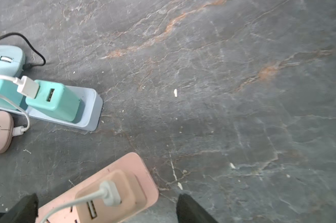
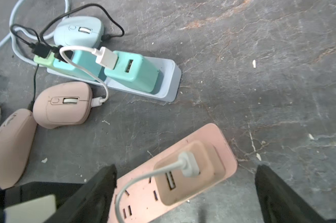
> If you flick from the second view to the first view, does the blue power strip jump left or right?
Left
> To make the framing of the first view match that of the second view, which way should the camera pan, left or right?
Left
